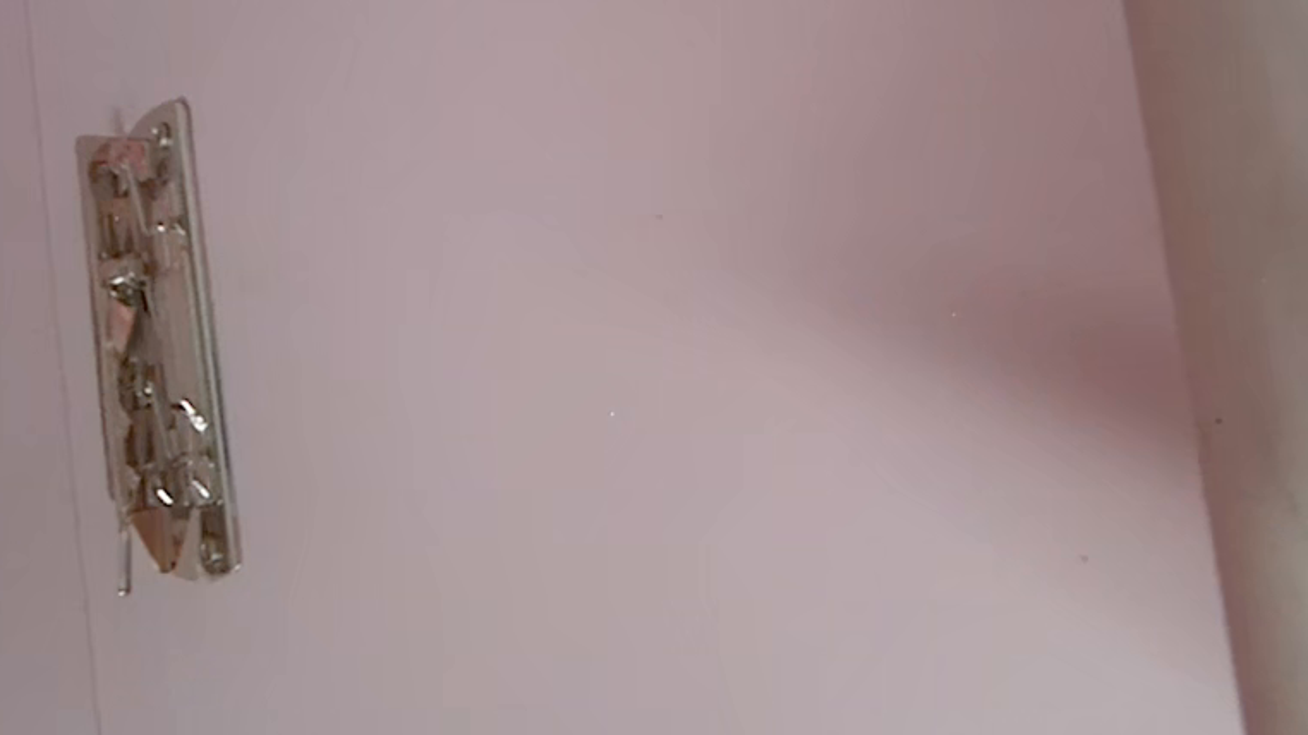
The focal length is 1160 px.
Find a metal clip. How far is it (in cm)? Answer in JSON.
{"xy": [148, 292], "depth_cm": 26.3}
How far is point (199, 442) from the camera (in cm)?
25.4
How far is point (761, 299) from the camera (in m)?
0.17
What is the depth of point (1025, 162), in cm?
15.3
